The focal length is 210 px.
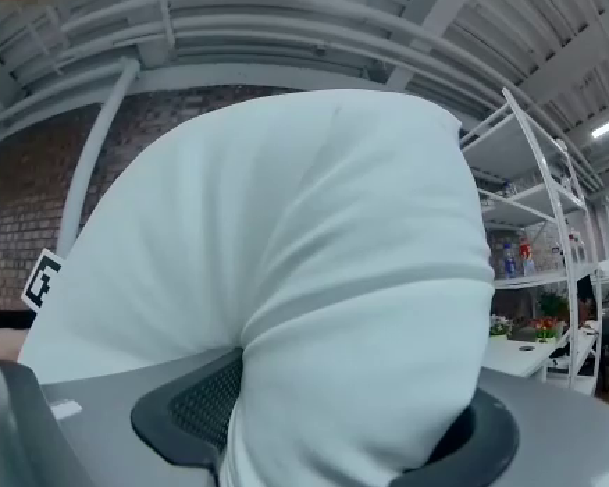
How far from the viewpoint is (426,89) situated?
5.046 feet

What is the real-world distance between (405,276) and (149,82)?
1.935m

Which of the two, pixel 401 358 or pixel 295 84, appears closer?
pixel 401 358

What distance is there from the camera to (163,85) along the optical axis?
1113mm

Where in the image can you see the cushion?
(341, 356)

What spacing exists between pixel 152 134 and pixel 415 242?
1.493 m

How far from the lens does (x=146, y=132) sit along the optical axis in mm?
1023

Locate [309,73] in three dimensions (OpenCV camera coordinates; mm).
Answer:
(23, -1255, 1308)

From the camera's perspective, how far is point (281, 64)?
4.839ft

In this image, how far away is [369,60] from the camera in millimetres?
1520

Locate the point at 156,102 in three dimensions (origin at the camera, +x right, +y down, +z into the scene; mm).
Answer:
(-978, -928, 1079)

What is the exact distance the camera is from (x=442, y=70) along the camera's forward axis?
113.9 centimetres

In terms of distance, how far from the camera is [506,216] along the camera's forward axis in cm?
105.5

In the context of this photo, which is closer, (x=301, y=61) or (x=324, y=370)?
(x=324, y=370)

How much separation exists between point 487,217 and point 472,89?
3.898ft

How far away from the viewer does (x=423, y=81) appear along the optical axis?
1520 mm

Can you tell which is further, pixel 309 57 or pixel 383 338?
pixel 309 57
